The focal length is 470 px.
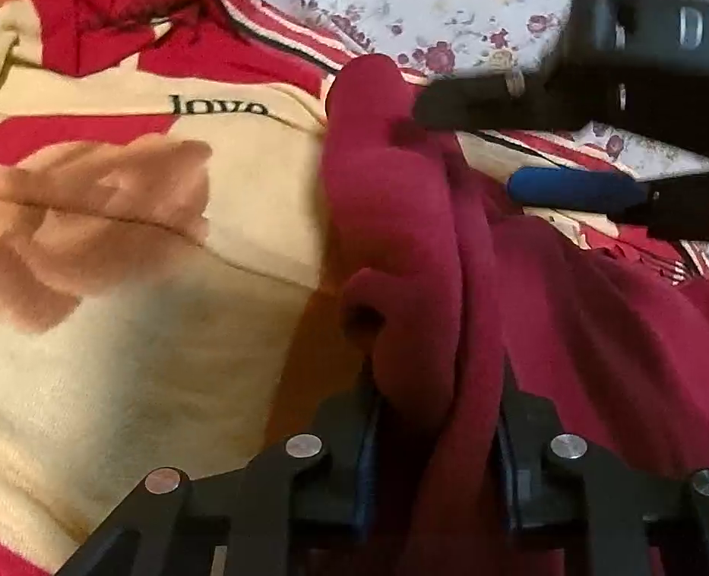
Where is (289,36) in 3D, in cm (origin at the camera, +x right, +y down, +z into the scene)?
(-5.2, -17.3, 29.3)

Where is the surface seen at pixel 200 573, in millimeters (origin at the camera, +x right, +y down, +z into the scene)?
(-28, 49, 67)

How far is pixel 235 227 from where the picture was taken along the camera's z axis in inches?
7.08

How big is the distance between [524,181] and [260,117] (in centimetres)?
14.2

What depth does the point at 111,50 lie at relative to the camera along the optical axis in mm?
227

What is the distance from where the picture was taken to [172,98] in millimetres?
221

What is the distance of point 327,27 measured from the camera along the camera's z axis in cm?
30.6

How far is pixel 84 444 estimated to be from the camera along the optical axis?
4.21 inches

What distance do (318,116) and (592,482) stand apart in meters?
0.25

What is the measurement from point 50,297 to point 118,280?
2.6 centimetres

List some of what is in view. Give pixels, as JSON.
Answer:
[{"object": "dark red garment", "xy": [599, 335]}]

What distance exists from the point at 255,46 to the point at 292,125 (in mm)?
90

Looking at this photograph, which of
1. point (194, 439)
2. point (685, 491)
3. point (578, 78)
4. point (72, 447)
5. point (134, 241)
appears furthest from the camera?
point (134, 241)

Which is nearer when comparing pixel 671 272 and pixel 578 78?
pixel 578 78

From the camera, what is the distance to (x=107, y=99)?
0.21m

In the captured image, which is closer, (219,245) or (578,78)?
(578,78)

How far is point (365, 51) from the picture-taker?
1.035 feet

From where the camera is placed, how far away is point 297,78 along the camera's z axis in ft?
0.93
